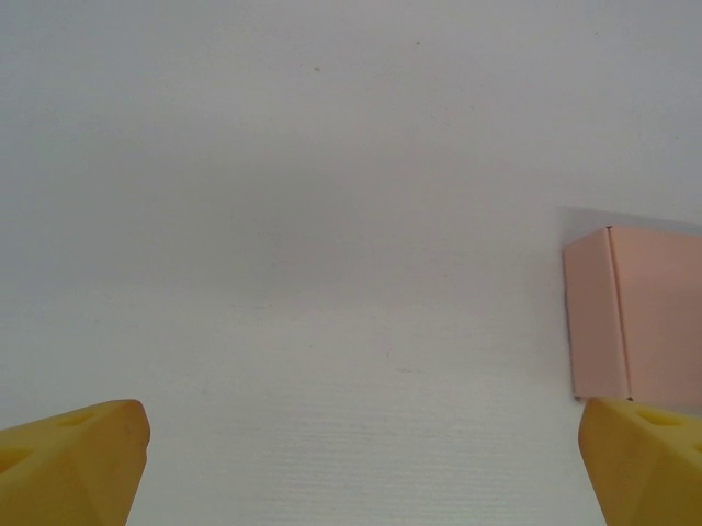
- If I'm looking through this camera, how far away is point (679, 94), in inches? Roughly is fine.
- 14in
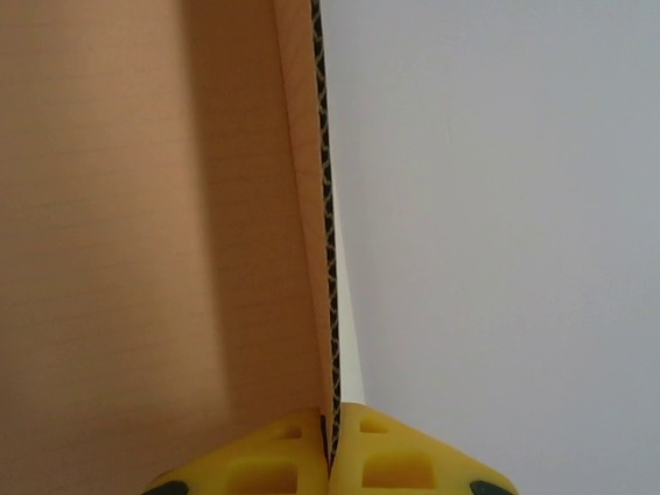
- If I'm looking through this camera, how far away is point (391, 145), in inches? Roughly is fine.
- 18in
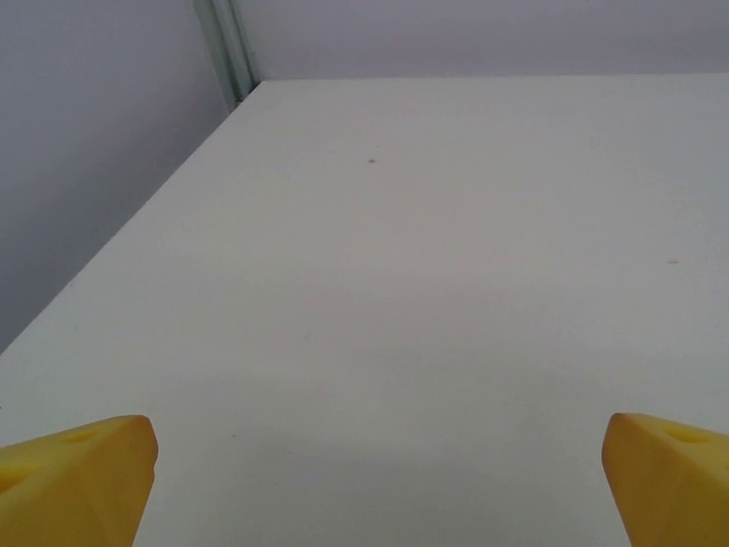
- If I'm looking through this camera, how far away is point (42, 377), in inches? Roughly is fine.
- 8in
